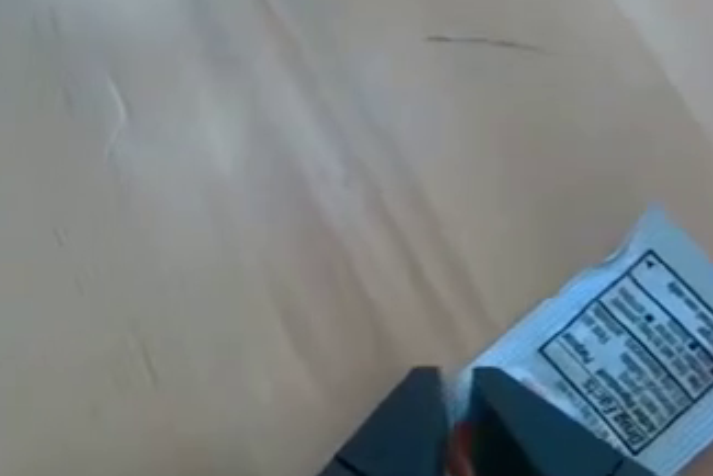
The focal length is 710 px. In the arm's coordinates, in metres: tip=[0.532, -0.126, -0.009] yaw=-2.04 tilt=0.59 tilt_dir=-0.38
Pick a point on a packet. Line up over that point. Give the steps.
Packet: at (641, 343)
Where the gripper would land: (463, 393)
Offset right in the picture ≈ 0.027 m
Offset up in the picture ≈ 0.007 m
Picture right, in the arm's axes = (cos(yaw), sin(yaw)) = (cos(-2.04), sin(-2.04)) = (-0.452, -0.892)
Picture up, in the arm's axes = (-sin(yaw), cos(yaw)) = (0.892, -0.452)
Move = offset right * picture right + offset up * picture up = 0.027 * (-0.452, -0.892) + 0.007 * (0.892, -0.452) = (-0.006, -0.027) m
Target = tip + move = (0.532, -0.126) + (-0.006, -0.027) = (0.526, -0.153) m
Distance to move = sqrt((-0.006)^2 + (-0.027)^2) = 0.028 m
Lined up before the move (within 0.02 m)? 0.028 >= 0.02, so no
